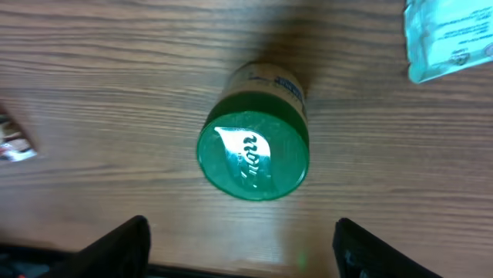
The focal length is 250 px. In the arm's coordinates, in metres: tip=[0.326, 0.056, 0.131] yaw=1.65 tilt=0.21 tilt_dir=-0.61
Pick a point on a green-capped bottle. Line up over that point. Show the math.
Green-capped bottle: pixel (252, 146)
Spot straight below the gripper: (257, 150)
Error right in the picture ≈ -0.003 m
Error up in the picture ≈ 0.001 m
Picture right, in the arm's axes = (cos(yaw), sin(yaw)) = (cos(1.65), sin(1.65)) = (-0.079, 0.997)
Picture up, in the arm's axes = (-sin(yaw), cos(yaw)) = (-0.997, -0.079)
Move = error right · picture right + error up · picture up = -0.003 · (-0.079, 0.997) + 0.001 · (-0.997, -0.079) = (-0.001, -0.003) m
New position = tip + move = (0.326, 0.056) + (-0.001, -0.003) = (0.325, 0.053) m
Distance to move = √((-0.001)² + (-0.003)²) = 0.003 m
Lined up to begin with (within 0.02 m)? 0.003 < 0.02, so yes
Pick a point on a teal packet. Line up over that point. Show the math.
Teal packet: pixel (447, 24)
Spot straight below the gripper: (257, 150)
Error right in the picture ≈ 0.107 m
Error up in the picture ≈ 0.057 m
Picture right, in the arm's axes = (cos(yaw), sin(yaw)) = (cos(1.65), sin(1.65)) = (-0.079, 0.997)
Picture up, in the arm's axes = (-sin(yaw), cos(yaw)) = (-0.997, -0.079)
Move = error right · picture right + error up · picture up = 0.107 · (-0.079, 0.997) + 0.057 · (-0.997, -0.079) = (-0.065, 0.102) m
New position = tip + move = (0.326, 0.056) + (-0.065, 0.102) = (0.261, 0.158) m
Distance to move = √((-0.065)² + 0.102²) = 0.121 m
Lined up to begin with (within 0.02 m)? 0.121 ≥ 0.02, so no
